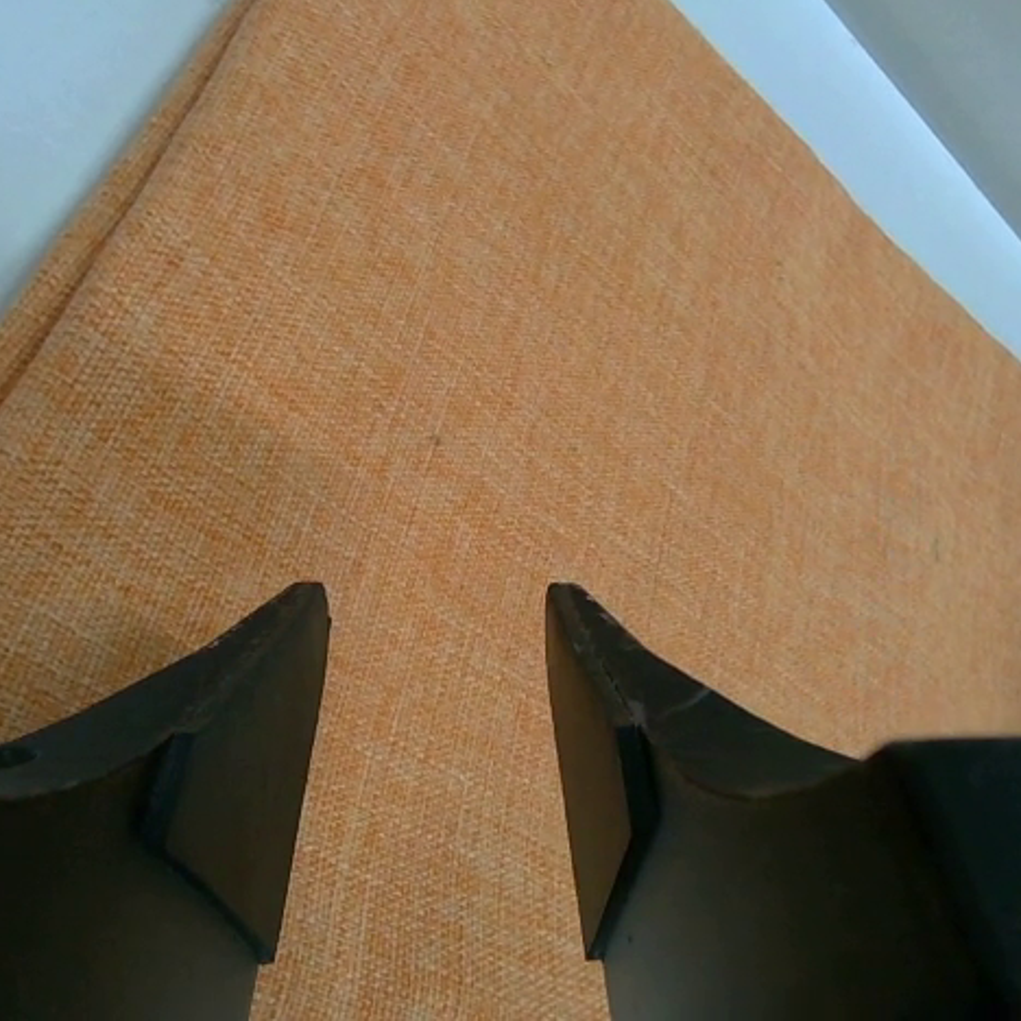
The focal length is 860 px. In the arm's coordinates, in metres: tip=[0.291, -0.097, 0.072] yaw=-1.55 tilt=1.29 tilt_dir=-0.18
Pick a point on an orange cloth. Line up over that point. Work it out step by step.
Orange cloth: at (459, 302)
Spot straight below the gripper: (316, 647)
Offset right in the image ≈ 0.036 m
Offset up in the image ≈ 0.102 m
Image right, in the arm's axes = (cos(yaw), sin(yaw)) = (cos(-1.55), sin(-1.55)) = (0.021, -1.000)
Image up, in the arm's axes = (-sin(yaw), cos(yaw)) = (1.000, 0.021)
Move = offset right × image right + offset up × image up = 0.036 × (0.021, -1.000) + 0.102 × (1.000, 0.021) = (0.103, -0.034) m
Goal = tip + move = (0.291, -0.097) + (0.103, -0.034) = (0.394, -0.131) m
Distance to move = √(0.103² + (-0.034)²) = 0.108 m
Lined up before the move (within 0.02 m)? 0.108 ≥ 0.02, so no
